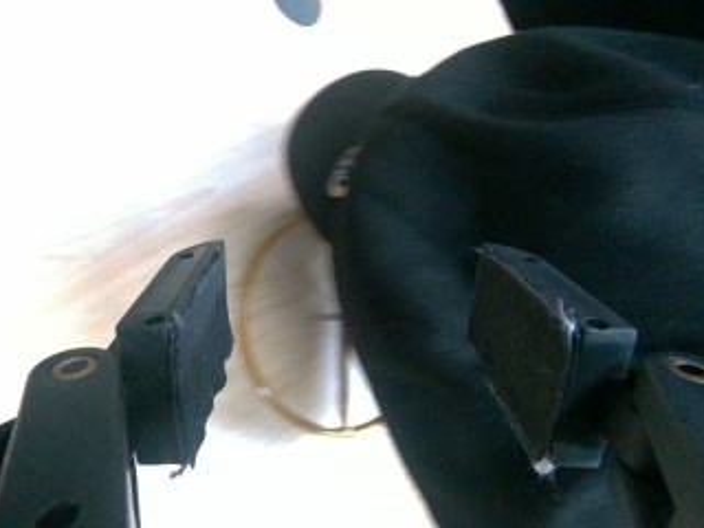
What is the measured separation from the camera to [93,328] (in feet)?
0.795

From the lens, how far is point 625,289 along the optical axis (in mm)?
147

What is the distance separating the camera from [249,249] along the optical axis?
0.999 feet

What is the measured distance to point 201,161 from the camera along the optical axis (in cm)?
29.3

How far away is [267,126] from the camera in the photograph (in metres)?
0.327

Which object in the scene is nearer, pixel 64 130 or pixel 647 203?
pixel 647 203

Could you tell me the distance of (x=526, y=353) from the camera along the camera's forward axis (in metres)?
0.087

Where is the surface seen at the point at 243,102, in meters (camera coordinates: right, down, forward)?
(-0.074, -0.110, 0.317)

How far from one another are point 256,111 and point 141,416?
0.927ft

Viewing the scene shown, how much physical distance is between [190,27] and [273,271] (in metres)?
0.169

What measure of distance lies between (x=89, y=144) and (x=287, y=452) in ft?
0.723

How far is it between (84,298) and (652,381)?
25.3 cm

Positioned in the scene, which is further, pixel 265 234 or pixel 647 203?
pixel 265 234

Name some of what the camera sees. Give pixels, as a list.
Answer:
- cap (544,188)

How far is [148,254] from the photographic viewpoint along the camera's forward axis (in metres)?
0.266

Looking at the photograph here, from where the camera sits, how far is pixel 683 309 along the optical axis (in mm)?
141

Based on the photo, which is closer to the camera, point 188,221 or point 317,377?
point 188,221

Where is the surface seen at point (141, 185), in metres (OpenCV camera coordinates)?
(-0.124, -0.046, 0.269)
